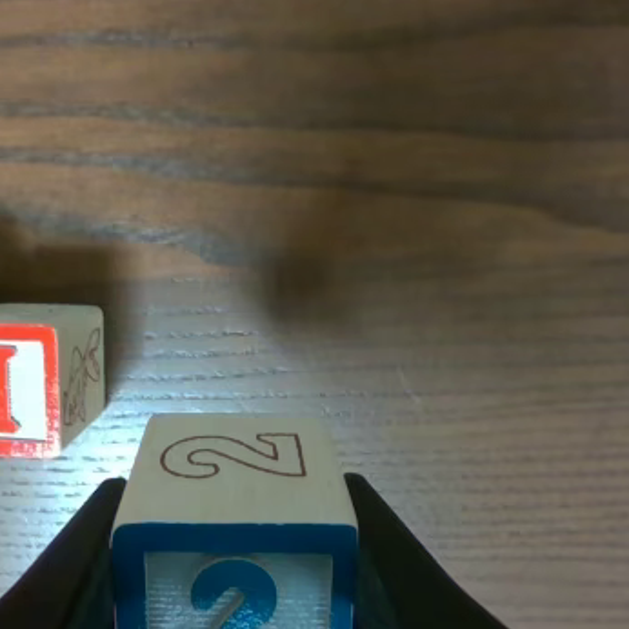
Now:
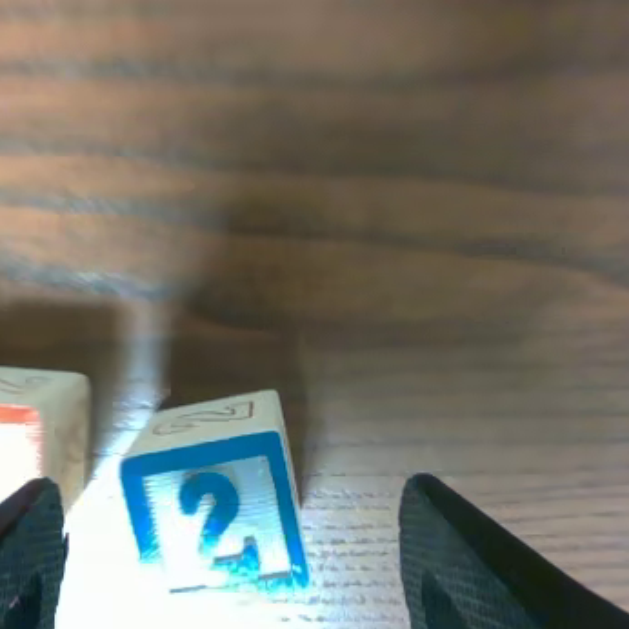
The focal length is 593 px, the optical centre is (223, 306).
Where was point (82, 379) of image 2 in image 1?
[96, 310]
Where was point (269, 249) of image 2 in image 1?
[254, 197]
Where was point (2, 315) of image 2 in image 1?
[28, 259]
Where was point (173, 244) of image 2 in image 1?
[171, 194]
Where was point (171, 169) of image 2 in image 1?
[168, 128]
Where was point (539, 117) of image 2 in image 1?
[496, 69]
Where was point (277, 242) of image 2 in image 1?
[261, 190]
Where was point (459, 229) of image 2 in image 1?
[423, 175]
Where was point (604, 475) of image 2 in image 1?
[556, 394]
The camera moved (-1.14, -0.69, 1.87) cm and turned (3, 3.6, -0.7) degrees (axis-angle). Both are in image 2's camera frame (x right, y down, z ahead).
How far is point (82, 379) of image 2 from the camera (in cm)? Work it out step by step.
In image 1: (96, 310)
Lens distortion: small
Without the rotation = (96, 310) rotated by (-3, -3.6, 0.7) degrees = (56, 340)
Parallax in y = 340 - 379 = -39 px
Pixels from centre = 340 - 306 = 34 px
Depth = (focal length * move down - pixels from centre * move ahead) / parallax = (593 * (-0.69) - 34 * 1.87) / (-39) = (-409.17 - 63.58) / (-39) = -472.75 / (-39) = 12.1 cm
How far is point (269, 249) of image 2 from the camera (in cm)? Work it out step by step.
In image 1: (254, 197)
Lens distortion: small
Without the rotation = (254, 197) rotated by (-3, -3.6, 0.7) degrees = (218, 229)
Parallax in x = 218 - 269 = -51 px
Pixels from centre = 218 - 223 = -5 px
Depth = (focal length * move right - pixels from centre * move ahead) / parallax = (593 * (-1.14) - (-5) * 1.87) / (-51) = (-676.02 - (-9.35)) / (-51) = -666.67 / (-51) = 13.1 cm
